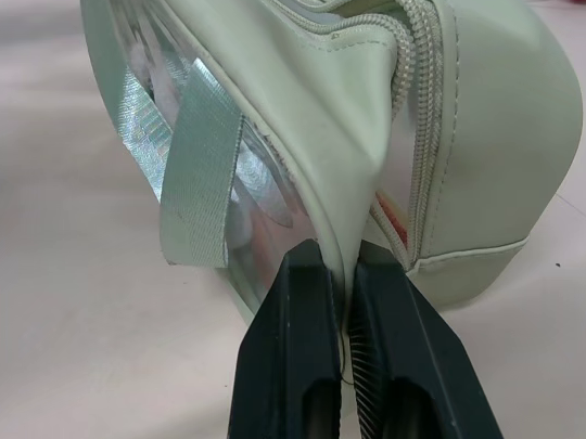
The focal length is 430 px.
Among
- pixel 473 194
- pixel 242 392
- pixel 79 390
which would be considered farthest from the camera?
pixel 79 390

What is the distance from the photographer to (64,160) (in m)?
0.26

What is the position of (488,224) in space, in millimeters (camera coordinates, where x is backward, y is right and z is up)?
(-127, 58, -2)

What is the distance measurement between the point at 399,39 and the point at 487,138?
0.03m

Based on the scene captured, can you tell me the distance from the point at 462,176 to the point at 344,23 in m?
0.05

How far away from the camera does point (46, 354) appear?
18.7 centimetres

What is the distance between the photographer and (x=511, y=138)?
0.10m

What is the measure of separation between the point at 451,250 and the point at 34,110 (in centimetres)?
29.2

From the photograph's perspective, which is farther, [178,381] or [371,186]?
[178,381]

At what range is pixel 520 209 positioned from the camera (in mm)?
126

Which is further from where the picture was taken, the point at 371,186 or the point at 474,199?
the point at 474,199

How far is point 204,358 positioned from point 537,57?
16.5 centimetres

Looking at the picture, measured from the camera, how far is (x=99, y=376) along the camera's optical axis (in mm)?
182

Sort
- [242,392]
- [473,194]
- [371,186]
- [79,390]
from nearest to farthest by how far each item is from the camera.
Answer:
[242,392]
[371,186]
[473,194]
[79,390]

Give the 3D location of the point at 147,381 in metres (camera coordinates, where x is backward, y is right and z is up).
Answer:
(-0.182, -0.062, -0.069)

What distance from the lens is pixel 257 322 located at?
70 millimetres

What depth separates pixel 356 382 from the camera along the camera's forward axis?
0.244 feet

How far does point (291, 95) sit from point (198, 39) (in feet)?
0.09

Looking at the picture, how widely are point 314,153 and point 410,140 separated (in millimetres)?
28

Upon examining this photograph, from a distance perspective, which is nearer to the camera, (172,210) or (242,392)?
(242,392)

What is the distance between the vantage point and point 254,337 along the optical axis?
6.8cm

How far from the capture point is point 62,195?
0.797 ft

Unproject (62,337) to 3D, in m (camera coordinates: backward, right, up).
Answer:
(-0.192, -0.103, -0.053)
